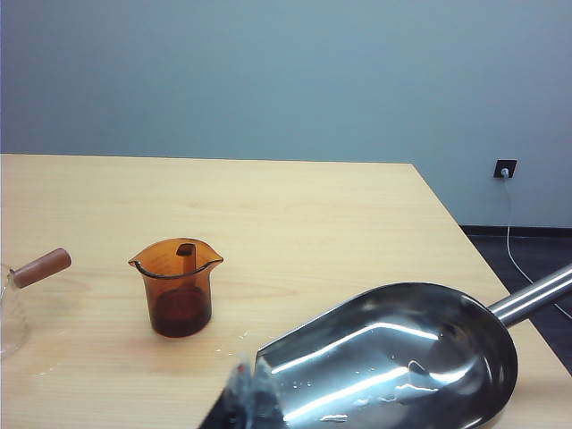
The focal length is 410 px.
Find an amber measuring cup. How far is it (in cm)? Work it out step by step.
Position in the image: (175, 267)
Opposite edges: (168, 239), (200, 329)
Apparent span = sqrt((200 - 168)^2 + (329 - 239)^2) = 96 px
Actual span ≈ 8.0 cm
Depth = focal length * actual span / apparent span = 410 * 8.0 / 96 = 34.2 cm
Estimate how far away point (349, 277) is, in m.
0.408
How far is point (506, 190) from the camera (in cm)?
200.3
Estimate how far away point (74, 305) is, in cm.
36.0
